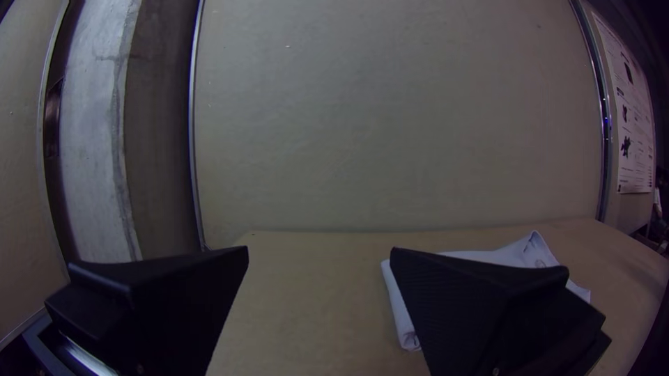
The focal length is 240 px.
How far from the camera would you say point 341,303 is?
0.29 meters

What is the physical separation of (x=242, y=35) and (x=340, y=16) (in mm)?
258

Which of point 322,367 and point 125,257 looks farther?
point 125,257

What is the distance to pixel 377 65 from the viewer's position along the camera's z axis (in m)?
0.51

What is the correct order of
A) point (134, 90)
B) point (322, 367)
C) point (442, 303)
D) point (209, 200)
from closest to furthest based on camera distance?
point (442, 303)
point (322, 367)
point (134, 90)
point (209, 200)

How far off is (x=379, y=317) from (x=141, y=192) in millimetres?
551

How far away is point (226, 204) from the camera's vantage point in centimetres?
61.7

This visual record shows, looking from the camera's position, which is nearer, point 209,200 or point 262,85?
point 262,85

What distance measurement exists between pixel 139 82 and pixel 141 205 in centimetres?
29.2

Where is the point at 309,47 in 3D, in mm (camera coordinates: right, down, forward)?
(-25, -353, 514)

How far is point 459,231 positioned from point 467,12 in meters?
0.61

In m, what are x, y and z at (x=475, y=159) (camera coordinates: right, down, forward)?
(0.398, -0.082, 0.519)

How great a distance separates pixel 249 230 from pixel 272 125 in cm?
28.4

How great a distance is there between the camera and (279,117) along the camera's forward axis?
55.7 centimetres

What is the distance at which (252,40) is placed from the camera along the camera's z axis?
0.52 m

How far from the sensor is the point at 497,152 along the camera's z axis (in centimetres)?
50.6

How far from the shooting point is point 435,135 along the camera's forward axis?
1.718ft

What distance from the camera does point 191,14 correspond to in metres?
0.49

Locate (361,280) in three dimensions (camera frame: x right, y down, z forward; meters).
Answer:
(0.064, 0.138, 0.347)

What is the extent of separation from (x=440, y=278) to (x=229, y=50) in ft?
2.20

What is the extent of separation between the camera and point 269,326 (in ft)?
0.82

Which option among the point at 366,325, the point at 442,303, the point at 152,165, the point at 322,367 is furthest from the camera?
the point at 152,165

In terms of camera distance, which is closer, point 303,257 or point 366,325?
point 366,325
